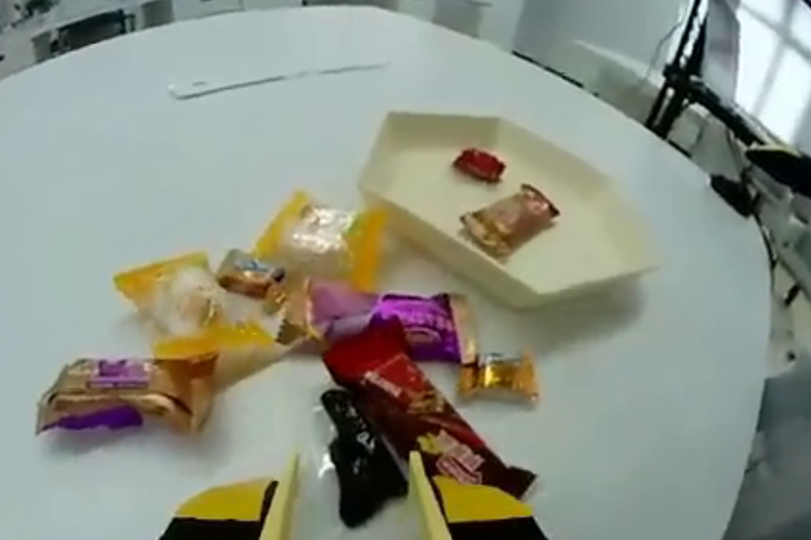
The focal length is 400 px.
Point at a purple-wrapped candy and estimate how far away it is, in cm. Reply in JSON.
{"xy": [324, 308], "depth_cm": 17.8}
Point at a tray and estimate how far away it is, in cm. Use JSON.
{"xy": [598, 246], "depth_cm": 25.2}
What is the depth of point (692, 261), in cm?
27.6
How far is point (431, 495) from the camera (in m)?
0.091
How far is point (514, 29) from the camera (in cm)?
324.7
